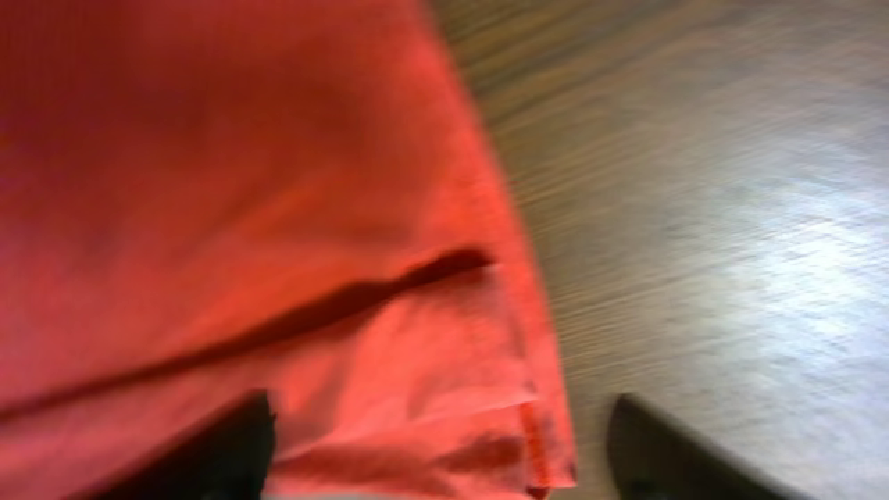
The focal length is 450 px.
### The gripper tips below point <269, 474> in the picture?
no

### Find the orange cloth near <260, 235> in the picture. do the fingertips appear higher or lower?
lower

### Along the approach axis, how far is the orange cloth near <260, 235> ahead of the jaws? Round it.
9 centimetres

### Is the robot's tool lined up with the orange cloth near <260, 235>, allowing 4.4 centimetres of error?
no

